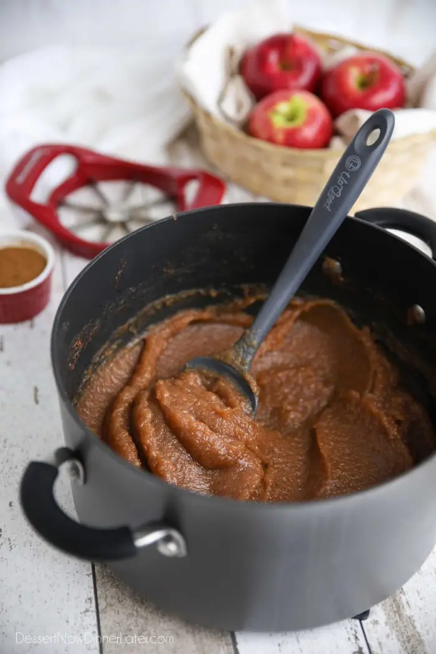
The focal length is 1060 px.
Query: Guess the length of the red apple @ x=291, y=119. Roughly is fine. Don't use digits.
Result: seven centimetres
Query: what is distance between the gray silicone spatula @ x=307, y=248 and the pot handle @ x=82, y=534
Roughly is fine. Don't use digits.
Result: twenty-six centimetres
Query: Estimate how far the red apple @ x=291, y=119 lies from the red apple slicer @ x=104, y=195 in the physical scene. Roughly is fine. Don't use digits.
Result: seventeen centimetres
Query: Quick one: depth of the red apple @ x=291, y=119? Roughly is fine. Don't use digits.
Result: eighty-eight centimetres
